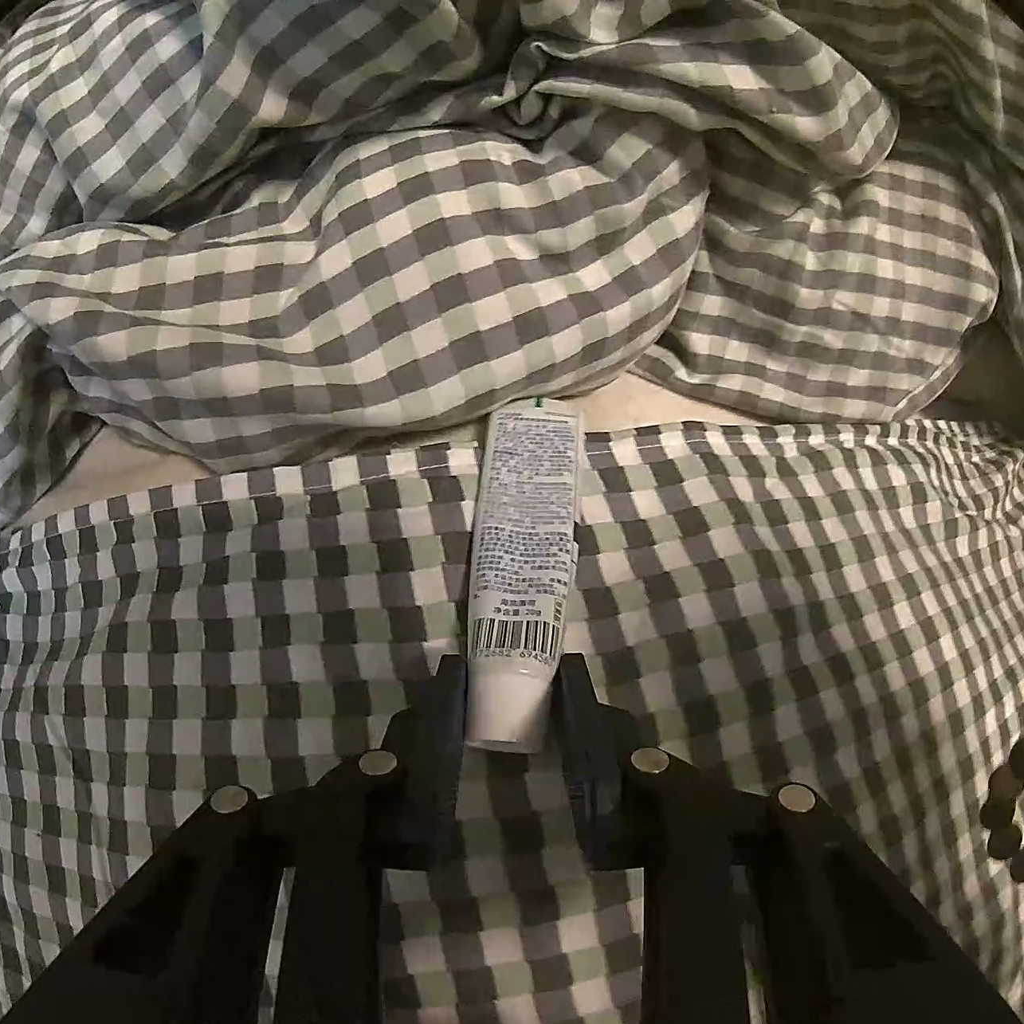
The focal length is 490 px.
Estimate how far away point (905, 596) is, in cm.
14.6
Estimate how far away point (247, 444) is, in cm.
13.5
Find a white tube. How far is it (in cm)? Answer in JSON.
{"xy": [525, 515], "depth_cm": 13.6}
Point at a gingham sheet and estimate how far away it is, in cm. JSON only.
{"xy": [259, 235], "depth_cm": 12.1}
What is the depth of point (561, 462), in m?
0.144
